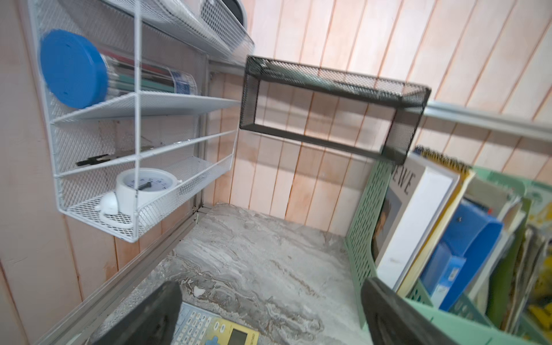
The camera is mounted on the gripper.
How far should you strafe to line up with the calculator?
9.9 centimeters to the left.
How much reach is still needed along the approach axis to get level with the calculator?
Approx. 9.3 centimeters.
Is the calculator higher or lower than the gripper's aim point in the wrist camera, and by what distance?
22.0 centimeters down.
